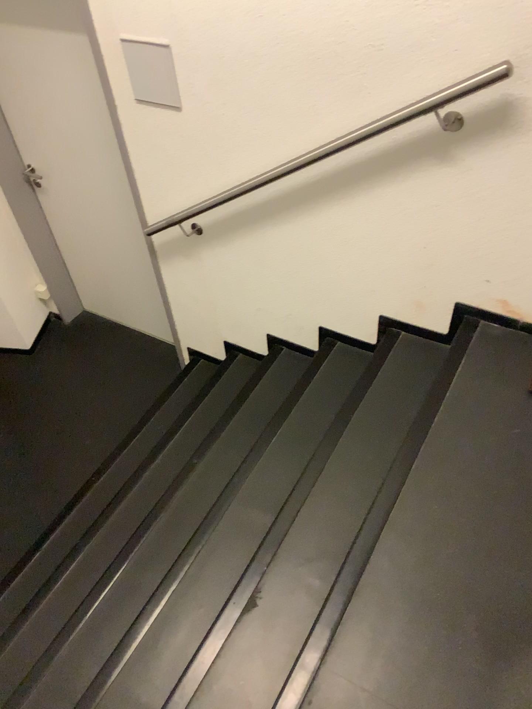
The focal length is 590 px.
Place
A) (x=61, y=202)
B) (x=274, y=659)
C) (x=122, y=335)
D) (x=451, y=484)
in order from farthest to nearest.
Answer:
(x=122, y=335)
(x=61, y=202)
(x=451, y=484)
(x=274, y=659)

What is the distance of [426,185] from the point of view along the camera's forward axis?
1.81m

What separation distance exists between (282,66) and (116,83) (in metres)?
0.72

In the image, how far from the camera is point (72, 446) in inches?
120

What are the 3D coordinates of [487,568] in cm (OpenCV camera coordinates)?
(55, 55, 146)

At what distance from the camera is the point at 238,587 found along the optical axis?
1644 mm

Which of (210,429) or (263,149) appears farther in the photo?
(210,429)

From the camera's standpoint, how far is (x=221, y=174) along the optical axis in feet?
7.31

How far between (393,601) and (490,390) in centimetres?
74

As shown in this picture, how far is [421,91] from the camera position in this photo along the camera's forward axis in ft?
5.32

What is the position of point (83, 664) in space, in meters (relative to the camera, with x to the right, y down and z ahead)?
(-0.57, 1.00, 1.85)

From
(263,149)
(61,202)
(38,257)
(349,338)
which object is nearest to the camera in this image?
(263,149)

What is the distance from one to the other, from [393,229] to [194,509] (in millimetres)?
1240

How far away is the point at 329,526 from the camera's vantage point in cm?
174

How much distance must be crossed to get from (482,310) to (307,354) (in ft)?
2.77

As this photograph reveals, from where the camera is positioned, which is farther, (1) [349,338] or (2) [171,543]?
(1) [349,338]

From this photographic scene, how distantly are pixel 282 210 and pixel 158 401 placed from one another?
1368mm

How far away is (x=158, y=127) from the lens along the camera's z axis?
2.22 meters

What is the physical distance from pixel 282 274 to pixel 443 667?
5.03ft

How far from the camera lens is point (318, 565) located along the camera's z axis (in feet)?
5.48

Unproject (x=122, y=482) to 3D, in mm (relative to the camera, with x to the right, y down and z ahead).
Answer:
(-641, 605, 2637)

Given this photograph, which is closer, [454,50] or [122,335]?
[454,50]

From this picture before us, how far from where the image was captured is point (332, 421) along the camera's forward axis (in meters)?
2.12
